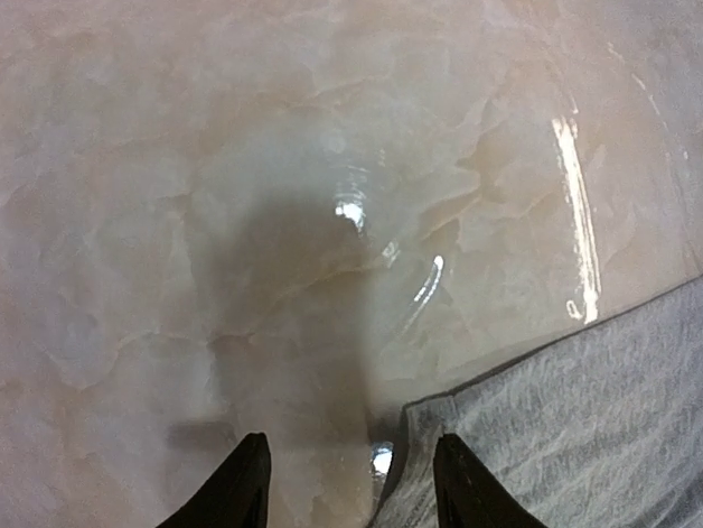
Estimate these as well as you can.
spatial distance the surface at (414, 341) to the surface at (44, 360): 13 centimetres
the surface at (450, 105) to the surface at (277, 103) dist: 5 centimetres
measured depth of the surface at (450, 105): 11 centimetres
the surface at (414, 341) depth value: 11 centimetres
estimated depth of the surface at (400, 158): 11 centimetres
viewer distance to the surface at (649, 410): 12 centimetres
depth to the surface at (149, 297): 11 centimetres
